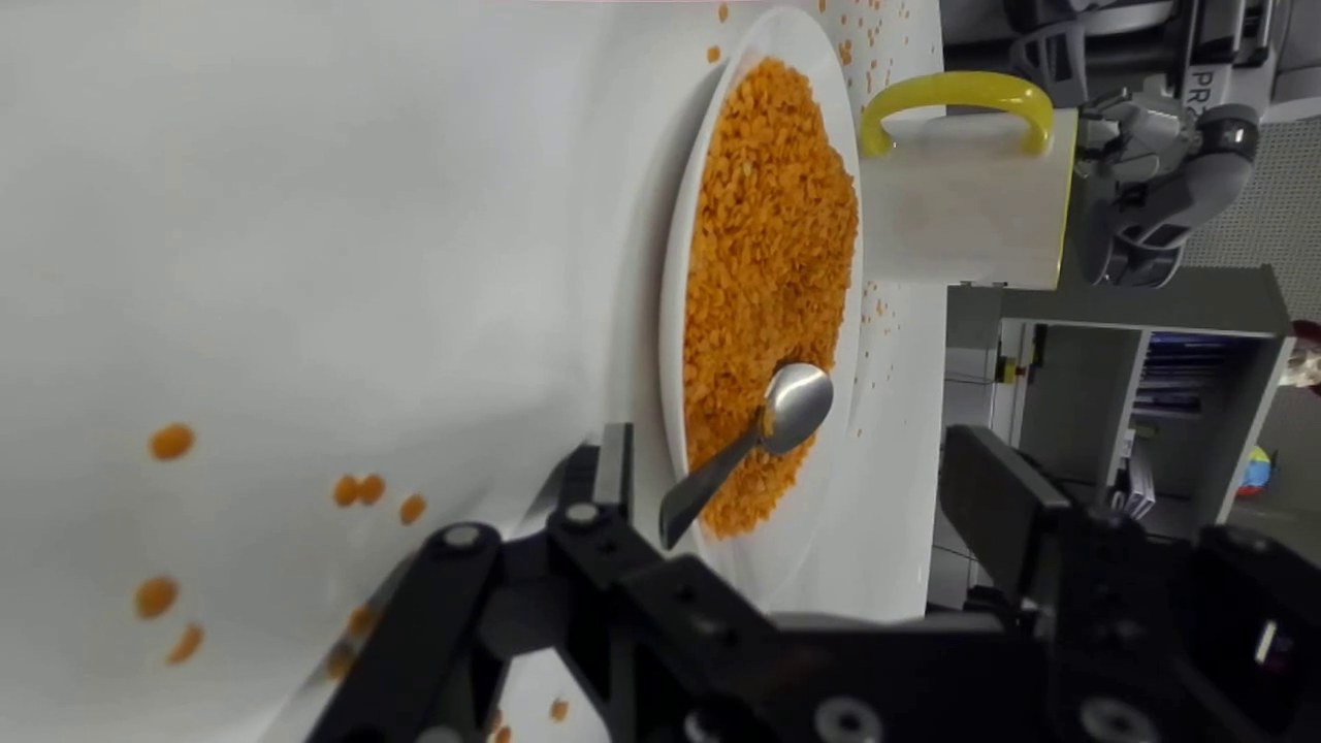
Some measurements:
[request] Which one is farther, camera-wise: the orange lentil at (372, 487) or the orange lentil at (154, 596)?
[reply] Between the orange lentil at (154, 596) and the orange lentil at (372, 487), the one that lies farther from the camera is the orange lentil at (372, 487).
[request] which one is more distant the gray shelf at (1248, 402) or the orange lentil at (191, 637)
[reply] For the gray shelf at (1248, 402) versus the orange lentil at (191, 637), the deeper object is the gray shelf.
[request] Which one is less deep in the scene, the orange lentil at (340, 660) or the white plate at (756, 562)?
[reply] For the orange lentil at (340, 660) versus the white plate at (756, 562), closer to the camera is the orange lentil.
